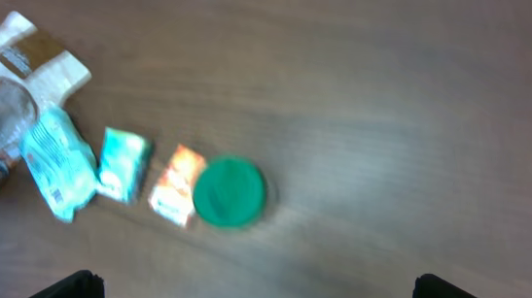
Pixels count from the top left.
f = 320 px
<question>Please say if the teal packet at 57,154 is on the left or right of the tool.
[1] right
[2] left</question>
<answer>2</answer>
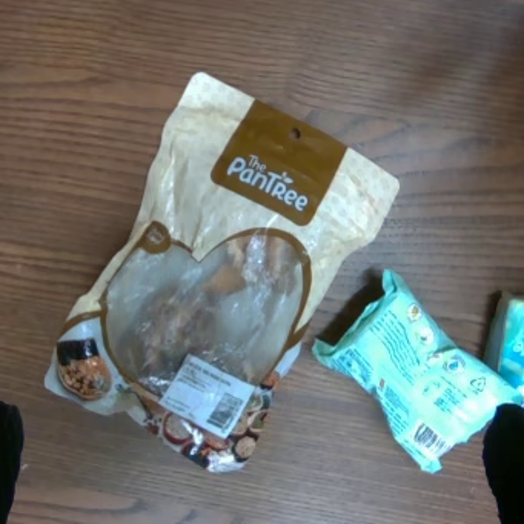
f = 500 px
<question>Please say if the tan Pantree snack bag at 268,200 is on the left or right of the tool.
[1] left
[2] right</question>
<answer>2</answer>
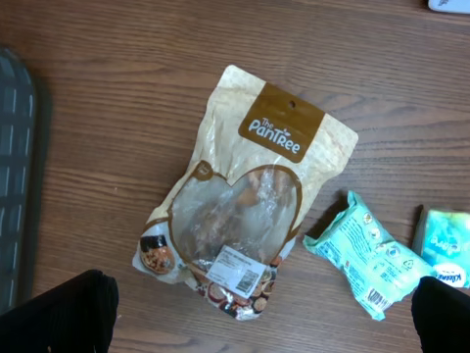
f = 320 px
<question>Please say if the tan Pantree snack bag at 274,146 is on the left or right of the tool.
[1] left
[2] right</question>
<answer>2</answer>
